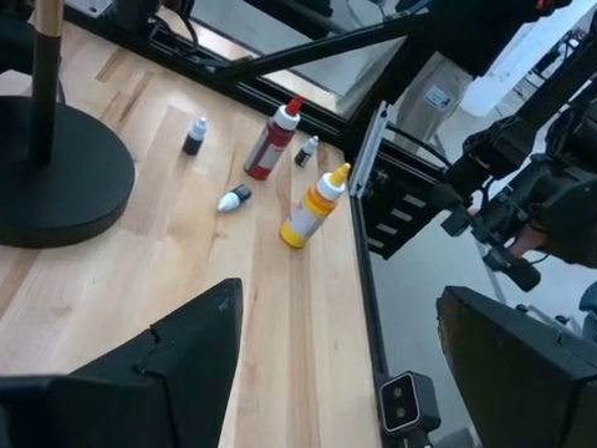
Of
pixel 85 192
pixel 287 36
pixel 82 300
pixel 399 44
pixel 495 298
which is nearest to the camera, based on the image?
pixel 82 300

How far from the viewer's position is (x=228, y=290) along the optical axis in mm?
95

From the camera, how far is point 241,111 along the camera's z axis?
597 millimetres

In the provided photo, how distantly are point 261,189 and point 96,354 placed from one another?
27.2 cm

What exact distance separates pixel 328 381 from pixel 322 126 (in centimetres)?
41.7

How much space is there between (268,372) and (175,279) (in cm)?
11.7

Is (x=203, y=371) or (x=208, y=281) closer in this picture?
(x=203, y=371)

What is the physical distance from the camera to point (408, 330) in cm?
178.5

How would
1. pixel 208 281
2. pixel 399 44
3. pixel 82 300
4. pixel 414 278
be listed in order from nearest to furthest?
pixel 82 300 → pixel 208 281 → pixel 399 44 → pixel 414 278

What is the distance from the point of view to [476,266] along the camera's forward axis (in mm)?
2451

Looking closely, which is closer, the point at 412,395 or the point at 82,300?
the point at 82,300

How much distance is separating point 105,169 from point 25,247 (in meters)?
0.094

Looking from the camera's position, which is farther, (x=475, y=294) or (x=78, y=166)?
(x=78, y=166)

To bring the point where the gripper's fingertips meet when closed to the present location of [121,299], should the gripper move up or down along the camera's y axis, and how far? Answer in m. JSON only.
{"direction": "down", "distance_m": 0.041}

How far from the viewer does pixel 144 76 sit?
534 mm

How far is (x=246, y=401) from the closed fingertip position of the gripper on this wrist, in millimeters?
255

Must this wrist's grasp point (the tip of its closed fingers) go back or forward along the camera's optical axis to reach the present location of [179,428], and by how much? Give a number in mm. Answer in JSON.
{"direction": "back", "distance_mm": 44}

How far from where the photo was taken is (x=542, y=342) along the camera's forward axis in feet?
0.230

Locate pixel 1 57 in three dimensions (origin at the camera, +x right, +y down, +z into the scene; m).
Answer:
(-0.224, -0.125, 0.307)

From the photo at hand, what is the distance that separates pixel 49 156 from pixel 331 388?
1.047 ft

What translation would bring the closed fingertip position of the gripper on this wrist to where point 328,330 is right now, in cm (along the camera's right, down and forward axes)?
(1.9, 9.0, 30.6)

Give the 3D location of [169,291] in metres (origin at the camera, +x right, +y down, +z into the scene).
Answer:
(-0.112, 0.059, 0.354)

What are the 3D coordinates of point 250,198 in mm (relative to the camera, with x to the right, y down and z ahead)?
(-57, -30, 485)

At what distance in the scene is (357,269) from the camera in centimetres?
49.9

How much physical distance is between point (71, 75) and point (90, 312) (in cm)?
30.2

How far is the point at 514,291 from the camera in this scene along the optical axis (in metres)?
2.480

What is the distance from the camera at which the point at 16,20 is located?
325 millimetres
